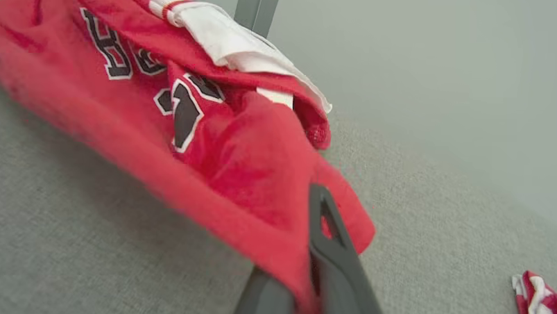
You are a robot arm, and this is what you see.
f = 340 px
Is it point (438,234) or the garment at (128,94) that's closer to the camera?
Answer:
garment at (128,94)
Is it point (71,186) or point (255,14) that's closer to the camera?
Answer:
point (71,186)
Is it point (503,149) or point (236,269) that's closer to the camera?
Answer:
point (236,269)
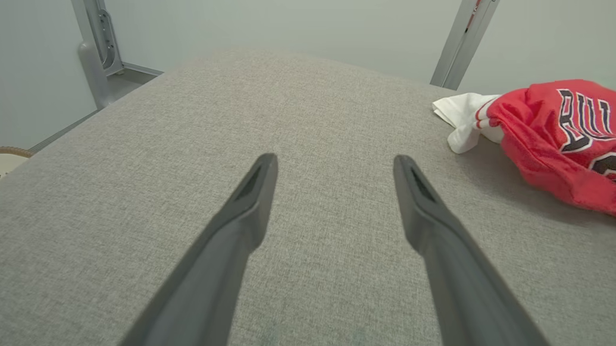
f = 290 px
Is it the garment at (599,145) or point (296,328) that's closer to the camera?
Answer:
point (296,328)
